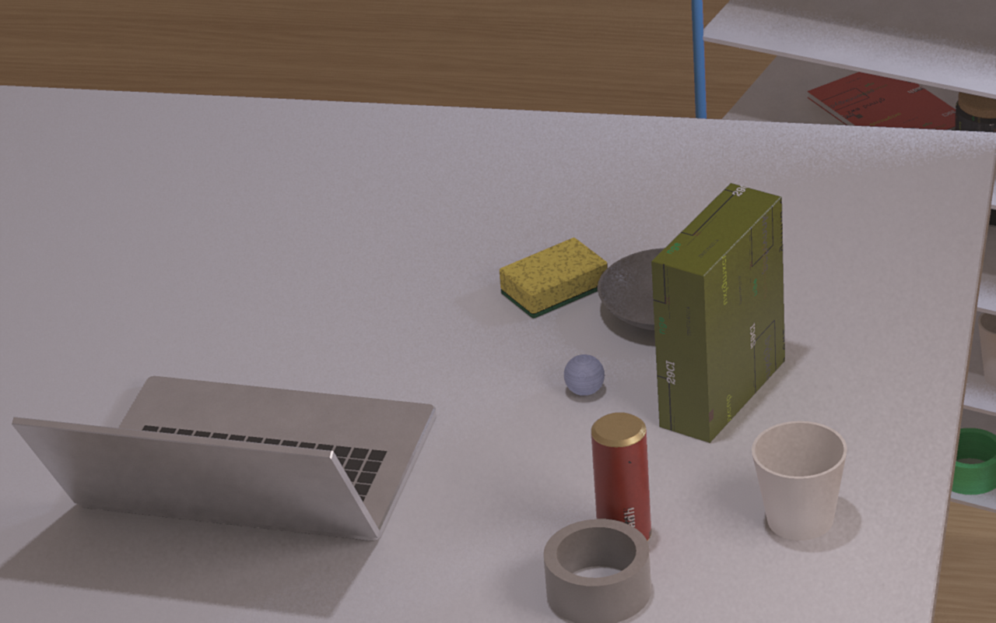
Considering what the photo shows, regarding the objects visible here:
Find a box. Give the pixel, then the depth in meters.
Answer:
(719, 311), 3.089 meters

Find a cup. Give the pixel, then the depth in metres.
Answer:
(799, 476), 2.958 metres

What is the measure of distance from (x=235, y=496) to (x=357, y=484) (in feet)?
0.48

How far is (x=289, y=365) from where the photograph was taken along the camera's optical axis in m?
3.32

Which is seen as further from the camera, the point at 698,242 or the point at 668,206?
the point at 668,206

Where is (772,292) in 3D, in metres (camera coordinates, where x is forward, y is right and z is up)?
(3.187, 0.281, 0.020)

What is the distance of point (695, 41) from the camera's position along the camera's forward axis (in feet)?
13.70

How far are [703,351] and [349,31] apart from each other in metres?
2.65

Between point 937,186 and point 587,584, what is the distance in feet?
2.75

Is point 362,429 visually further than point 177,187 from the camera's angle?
No

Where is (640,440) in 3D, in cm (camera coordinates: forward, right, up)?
(295.3, 13.6, -12.2)

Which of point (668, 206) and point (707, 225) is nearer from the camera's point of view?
point (707, 225)

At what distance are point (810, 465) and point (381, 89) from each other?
8.301ft

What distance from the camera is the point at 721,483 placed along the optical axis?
10.163ft

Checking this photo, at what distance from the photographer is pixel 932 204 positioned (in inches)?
137.41

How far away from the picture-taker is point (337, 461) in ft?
9.51

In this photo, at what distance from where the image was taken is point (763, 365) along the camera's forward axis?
3.22 meters

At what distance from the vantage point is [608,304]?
3.33 m

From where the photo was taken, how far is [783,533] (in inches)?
118.78
